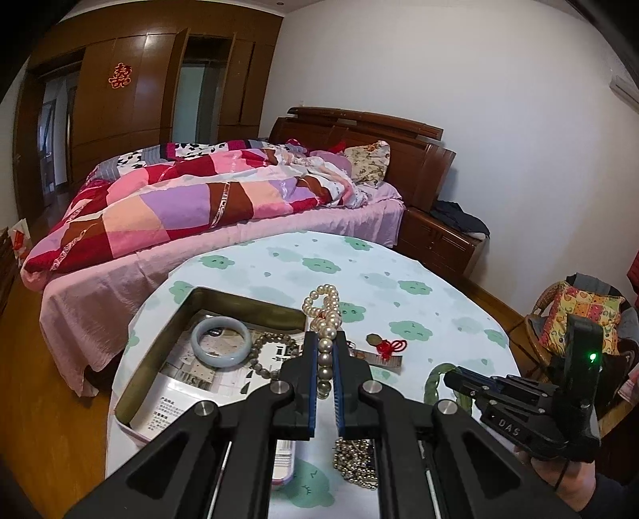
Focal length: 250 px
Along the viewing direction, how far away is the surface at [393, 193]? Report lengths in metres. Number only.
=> 1.61
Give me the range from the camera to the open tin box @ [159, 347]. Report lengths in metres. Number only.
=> 0.20
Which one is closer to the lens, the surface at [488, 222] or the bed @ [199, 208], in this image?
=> bed @ [199, 208]
